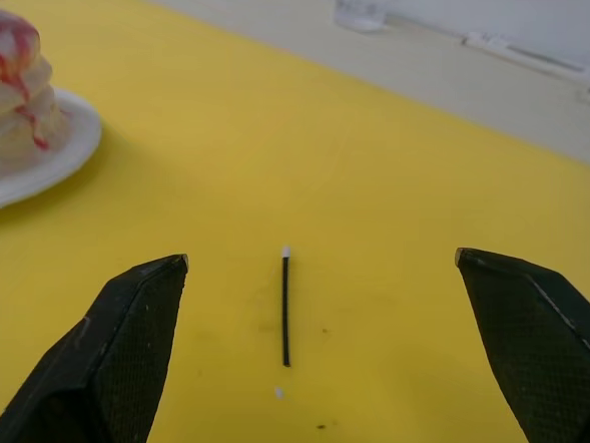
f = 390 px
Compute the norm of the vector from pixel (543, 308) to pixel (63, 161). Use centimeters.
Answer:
~21 cm
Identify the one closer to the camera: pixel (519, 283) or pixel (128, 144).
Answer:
That would be pixel (519, 283).
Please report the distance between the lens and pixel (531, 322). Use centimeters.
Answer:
The depth is 7 cm.
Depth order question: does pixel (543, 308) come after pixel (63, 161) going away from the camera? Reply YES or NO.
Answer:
NO
